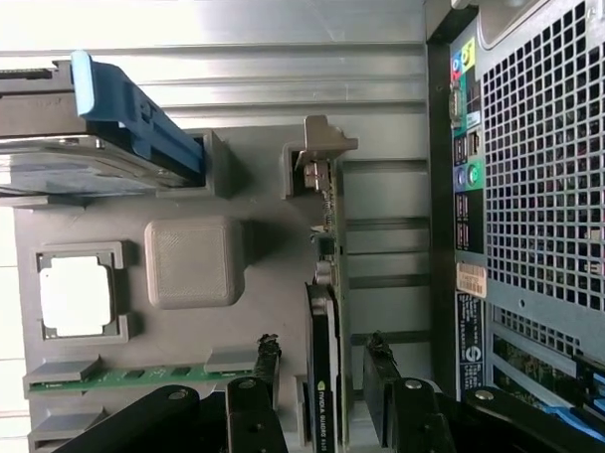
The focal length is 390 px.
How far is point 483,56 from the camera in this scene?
0.210 m

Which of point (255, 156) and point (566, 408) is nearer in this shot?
point (566, 408)

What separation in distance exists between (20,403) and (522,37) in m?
0.371

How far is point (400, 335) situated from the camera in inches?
10.66

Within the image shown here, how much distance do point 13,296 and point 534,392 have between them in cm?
32.2

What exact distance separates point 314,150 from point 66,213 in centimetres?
19.6

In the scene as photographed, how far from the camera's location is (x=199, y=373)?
0.244m

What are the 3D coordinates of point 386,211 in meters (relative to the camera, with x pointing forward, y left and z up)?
(0.270, -0.058, 0.011)

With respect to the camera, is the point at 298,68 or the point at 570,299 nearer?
the point at 570,299

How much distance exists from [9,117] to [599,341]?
7.91 inches

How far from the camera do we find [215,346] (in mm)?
262

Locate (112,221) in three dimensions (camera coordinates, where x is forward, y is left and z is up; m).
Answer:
(0.257, 0.124, 0.004)

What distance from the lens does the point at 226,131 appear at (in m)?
0.262

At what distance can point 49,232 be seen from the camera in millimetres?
255

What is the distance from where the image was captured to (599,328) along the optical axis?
0.442 ft

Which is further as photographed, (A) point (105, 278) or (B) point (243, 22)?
(B) point (243, 22)

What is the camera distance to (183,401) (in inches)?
3.67

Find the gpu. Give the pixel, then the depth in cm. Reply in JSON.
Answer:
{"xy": [324, 408], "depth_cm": 18.9}
